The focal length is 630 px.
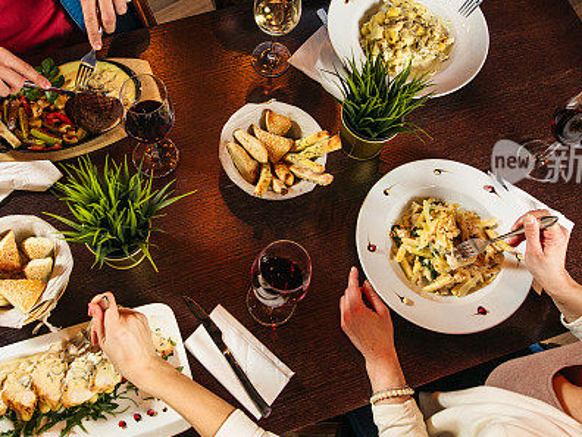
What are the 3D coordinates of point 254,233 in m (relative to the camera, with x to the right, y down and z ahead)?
(-0.09, 0.03, 1.48)

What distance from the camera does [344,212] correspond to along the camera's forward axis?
153 centimetres

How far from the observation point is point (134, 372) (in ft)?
4.16

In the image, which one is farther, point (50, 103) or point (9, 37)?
point (9, 37)

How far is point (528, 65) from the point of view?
1704 mm

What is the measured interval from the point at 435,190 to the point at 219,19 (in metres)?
0.72

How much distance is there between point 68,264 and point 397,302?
717 mm

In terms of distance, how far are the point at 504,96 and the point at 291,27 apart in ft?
1.90

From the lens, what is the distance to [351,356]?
1.42 meters

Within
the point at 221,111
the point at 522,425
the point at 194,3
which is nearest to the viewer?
the point at 522,425

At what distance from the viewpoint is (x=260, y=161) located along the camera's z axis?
1432mm

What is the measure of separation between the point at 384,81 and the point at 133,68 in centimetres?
64

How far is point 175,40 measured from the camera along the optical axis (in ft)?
5.34

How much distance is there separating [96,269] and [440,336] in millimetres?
781

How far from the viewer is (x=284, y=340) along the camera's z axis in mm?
1409

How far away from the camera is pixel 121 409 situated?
1.33 m

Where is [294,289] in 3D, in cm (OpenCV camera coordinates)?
(0, 14, 131)

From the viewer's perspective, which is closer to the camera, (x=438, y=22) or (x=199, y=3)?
(x=438, y=22)

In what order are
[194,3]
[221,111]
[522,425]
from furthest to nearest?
[194,3], [221,111], [522,425]

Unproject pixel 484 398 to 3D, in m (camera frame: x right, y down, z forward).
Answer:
(0.42, 0.39, 1.47)

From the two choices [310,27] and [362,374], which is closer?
[362,374]

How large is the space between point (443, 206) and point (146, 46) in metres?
0.85

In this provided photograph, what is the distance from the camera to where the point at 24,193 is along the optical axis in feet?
4.77
